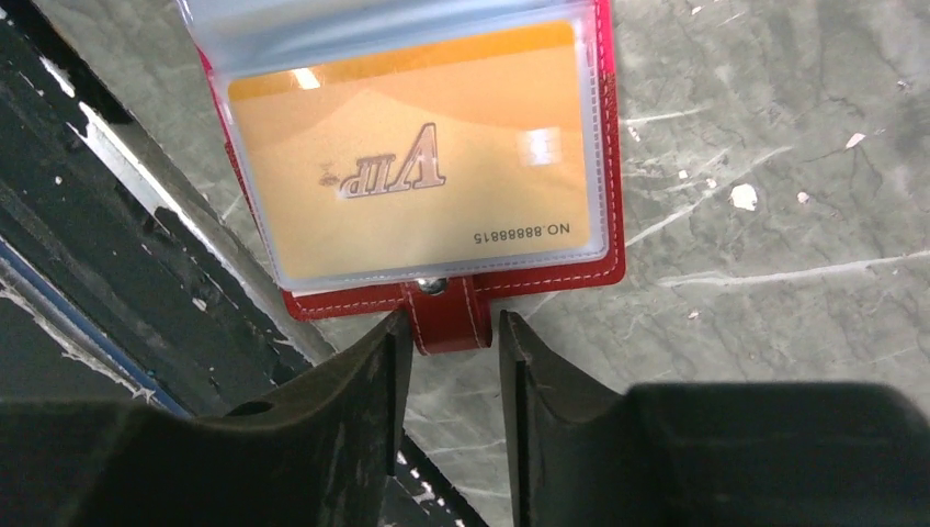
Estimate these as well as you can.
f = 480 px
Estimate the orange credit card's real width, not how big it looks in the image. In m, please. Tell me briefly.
0.053 meters or so.
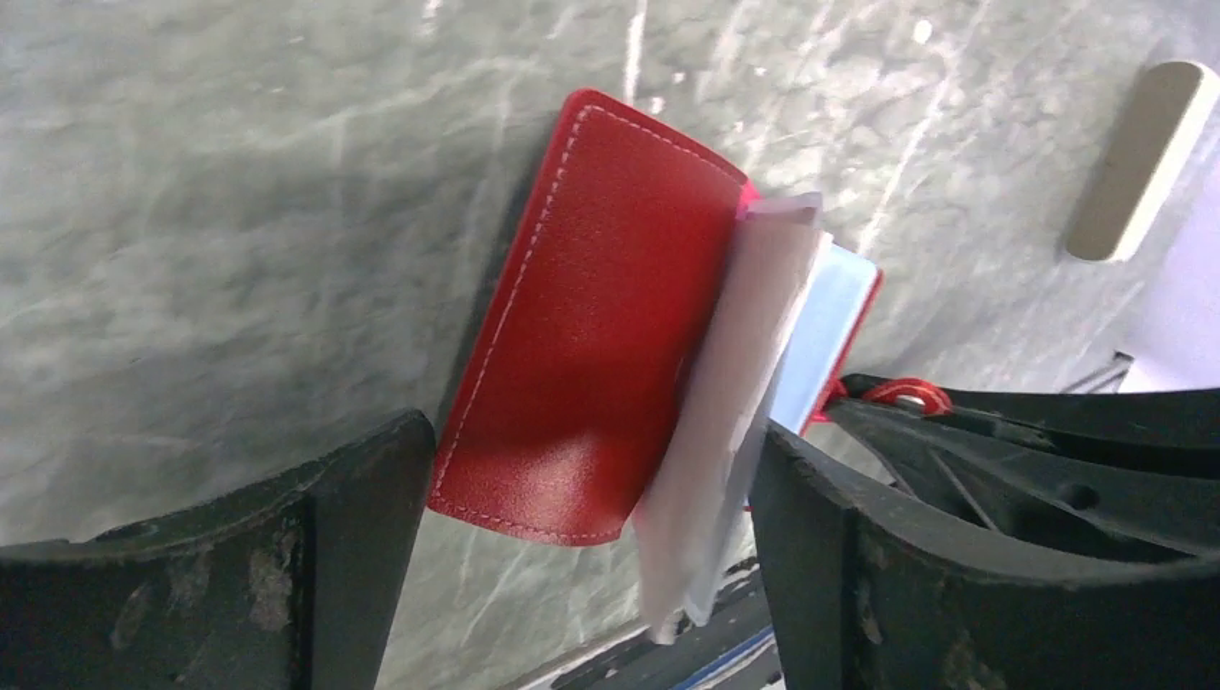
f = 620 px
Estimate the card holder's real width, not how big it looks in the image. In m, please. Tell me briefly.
0.051 meters or so.
